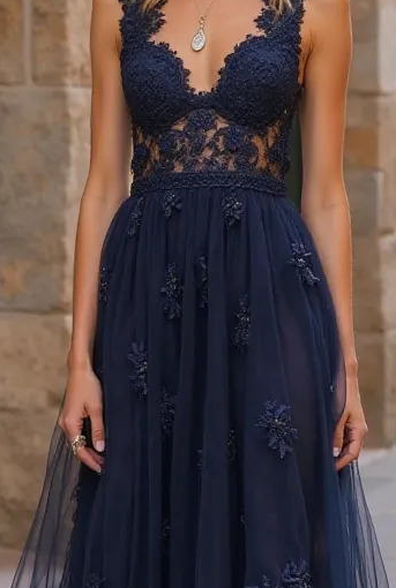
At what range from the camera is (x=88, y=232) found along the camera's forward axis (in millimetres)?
3877

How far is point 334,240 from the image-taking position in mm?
3839

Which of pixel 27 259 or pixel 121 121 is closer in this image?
pixel 121 121

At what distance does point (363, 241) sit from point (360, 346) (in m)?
0.48

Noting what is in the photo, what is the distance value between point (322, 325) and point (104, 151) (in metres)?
0.51

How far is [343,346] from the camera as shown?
382 cm

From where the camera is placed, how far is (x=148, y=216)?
12.5ft

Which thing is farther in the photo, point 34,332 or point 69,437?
point 34,332

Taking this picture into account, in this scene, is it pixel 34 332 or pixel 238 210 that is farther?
pixel 34 332

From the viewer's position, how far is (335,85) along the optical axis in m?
3.81

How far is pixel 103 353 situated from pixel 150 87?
1.58ft

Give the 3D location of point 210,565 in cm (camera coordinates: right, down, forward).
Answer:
(2, 46, 366)

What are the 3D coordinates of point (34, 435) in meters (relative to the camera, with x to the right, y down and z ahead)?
(-0.53, 0.46, 6.94)

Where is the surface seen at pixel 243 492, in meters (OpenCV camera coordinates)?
(0.08, 0.34, 3.70)

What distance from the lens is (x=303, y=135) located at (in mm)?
3888

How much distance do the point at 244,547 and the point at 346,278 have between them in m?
0.52

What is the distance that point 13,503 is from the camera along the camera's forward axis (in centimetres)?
701

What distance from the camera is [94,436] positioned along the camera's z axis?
3826 millimetres

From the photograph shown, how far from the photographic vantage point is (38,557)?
3.98 metres

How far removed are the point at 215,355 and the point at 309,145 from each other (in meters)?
0.42

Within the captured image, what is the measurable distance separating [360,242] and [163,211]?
19.6 ft
